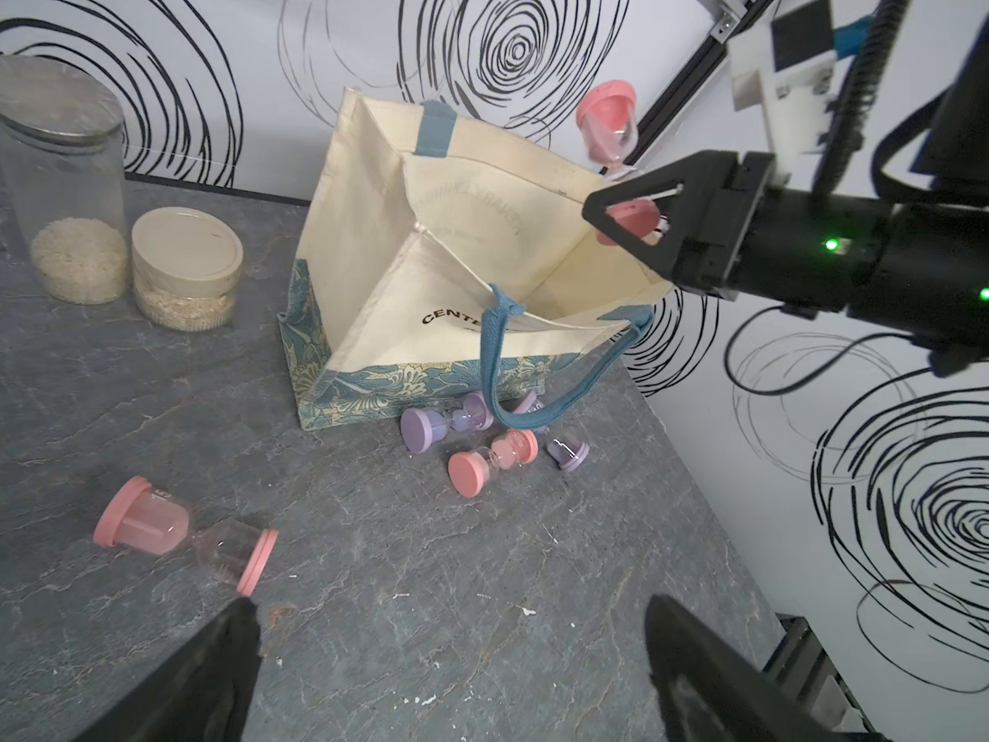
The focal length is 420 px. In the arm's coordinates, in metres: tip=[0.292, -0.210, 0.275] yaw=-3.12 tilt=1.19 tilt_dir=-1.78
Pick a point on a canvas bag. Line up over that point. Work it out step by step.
Canvas bag: at (444, 207)
Spot straight below the gripper: (253, 681)
Error right in the image ≈ 0.058 m
Error up in the image ≈ 0.362 m
Image right, in the arm's axes = (cos(yaw), sin(yaw)) = (cos(-3.12), sin(-3.12)) = (-1.000, -0.022)
Image up, in the arm's axes = (-sin(yaw), cos(yaw)) = (0.022, -1.000)
Move = error right × image right + error up × image up = 0.058 × (-1.000, -0.022) + 0.362 × (0.022, -1.000) = (-0.050, -0.363) m
Goal = tip + move = (0.292, -0.210) + (-0.050, -0.363) = (0.242, -0.573) m
Length of the move = √((-0.050)² + (-0.363)²) = 0.366 m
Lined up to begin with (within 0.02 m)? 0.366 ≥ 0.02, so no
